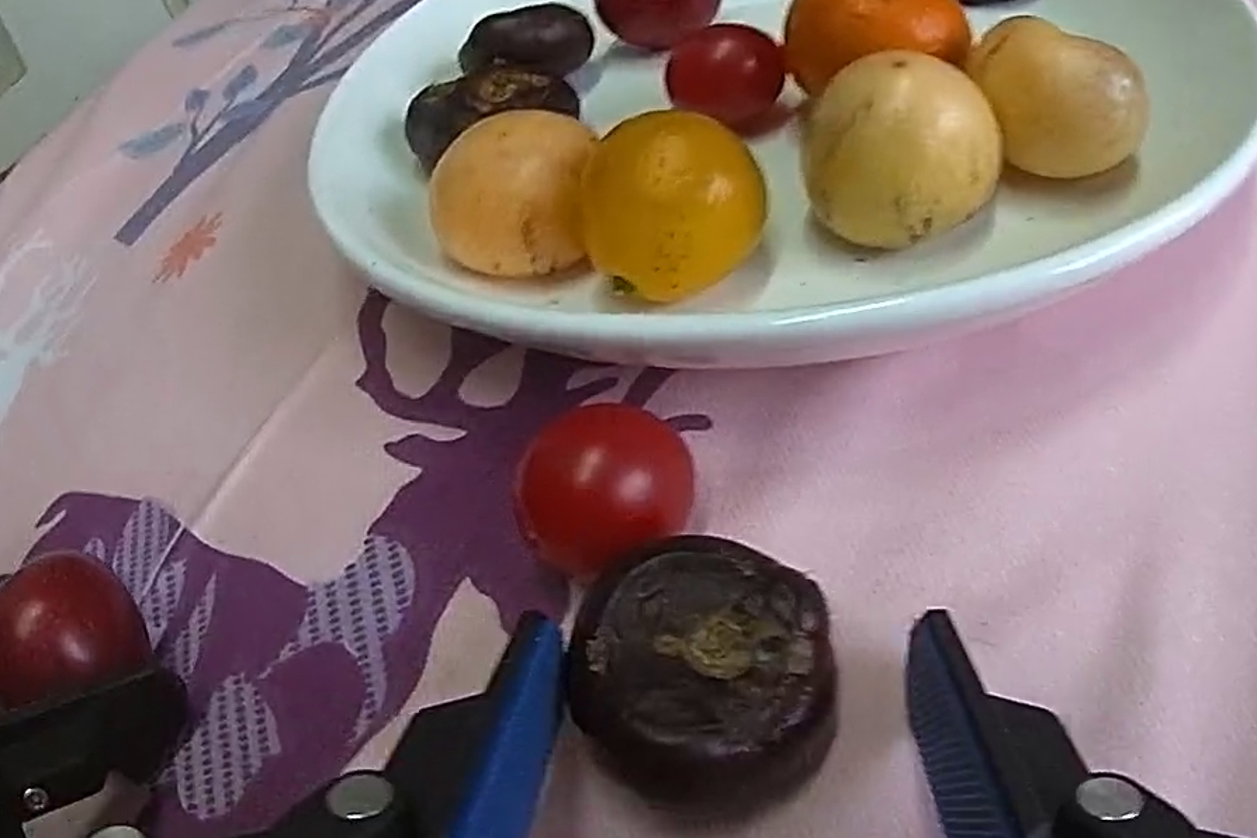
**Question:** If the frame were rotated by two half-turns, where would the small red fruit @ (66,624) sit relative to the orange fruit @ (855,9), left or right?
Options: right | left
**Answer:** left

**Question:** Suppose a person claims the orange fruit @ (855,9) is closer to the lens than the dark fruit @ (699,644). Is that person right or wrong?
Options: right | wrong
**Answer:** wrong

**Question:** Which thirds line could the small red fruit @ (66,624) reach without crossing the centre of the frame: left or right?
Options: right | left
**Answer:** left

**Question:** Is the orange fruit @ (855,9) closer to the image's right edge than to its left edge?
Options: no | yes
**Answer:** yes

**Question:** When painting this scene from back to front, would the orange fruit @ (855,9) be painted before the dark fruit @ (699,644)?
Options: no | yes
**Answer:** yes

